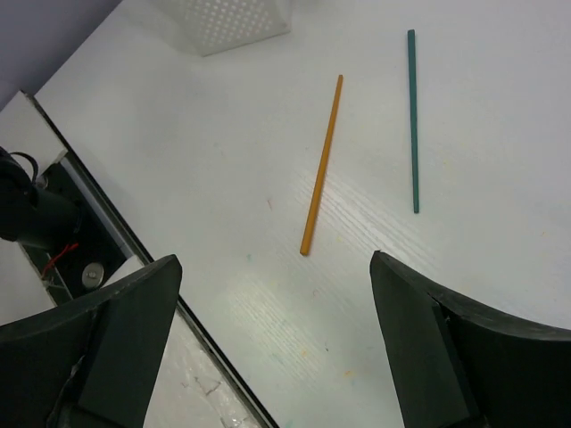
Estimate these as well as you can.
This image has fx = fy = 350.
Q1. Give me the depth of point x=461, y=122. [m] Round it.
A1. approx. 0.30 m

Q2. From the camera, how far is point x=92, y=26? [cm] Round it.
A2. approx. 55 cm

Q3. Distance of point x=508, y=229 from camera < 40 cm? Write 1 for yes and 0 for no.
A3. 1

